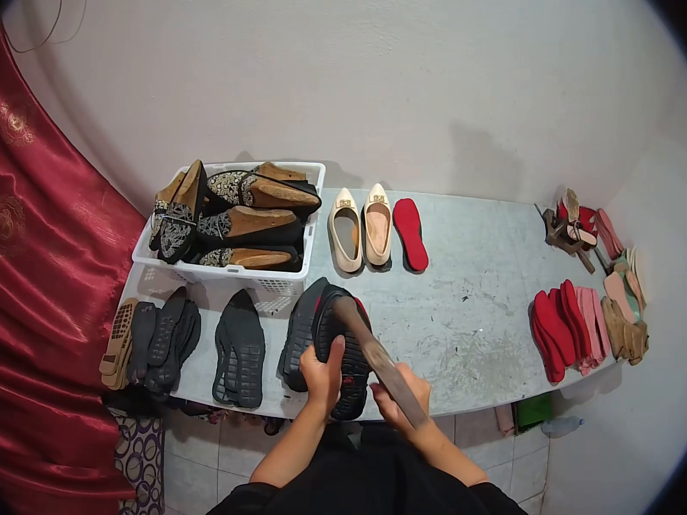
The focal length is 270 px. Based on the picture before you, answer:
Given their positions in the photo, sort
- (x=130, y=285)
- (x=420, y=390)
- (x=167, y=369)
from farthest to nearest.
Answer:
1. (x=130, y=285)
2. (x=167, y=369)
3. (x=420, y=390)

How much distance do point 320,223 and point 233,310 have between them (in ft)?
1.170

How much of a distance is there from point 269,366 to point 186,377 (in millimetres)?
222

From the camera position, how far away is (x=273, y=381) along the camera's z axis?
1.734 feet

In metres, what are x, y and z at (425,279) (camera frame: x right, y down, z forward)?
(0.219, 0.060, 0.683)

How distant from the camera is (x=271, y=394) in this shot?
513mm

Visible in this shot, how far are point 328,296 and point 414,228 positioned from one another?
1.577 feet

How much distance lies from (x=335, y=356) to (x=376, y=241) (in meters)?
0.423

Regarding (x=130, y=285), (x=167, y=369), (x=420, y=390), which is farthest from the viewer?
(x=130, y=285)

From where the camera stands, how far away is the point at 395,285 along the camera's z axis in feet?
2.203

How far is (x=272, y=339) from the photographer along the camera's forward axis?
58.5cm

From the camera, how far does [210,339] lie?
1.879 feet

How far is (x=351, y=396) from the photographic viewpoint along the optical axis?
1.249 ft

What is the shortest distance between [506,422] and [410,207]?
127.1cm

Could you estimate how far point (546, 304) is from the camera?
597 mm

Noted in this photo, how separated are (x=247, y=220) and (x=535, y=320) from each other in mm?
784

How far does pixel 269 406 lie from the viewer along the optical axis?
0.498m

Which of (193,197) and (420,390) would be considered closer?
(420,390)

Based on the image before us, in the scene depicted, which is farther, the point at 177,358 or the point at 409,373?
the point at 177,358

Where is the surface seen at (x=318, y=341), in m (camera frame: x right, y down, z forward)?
(-0.032, 0.112, 0.340)

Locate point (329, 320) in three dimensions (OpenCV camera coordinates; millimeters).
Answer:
(-17, 81, 338)

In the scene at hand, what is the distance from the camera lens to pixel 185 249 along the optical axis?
1.654ft
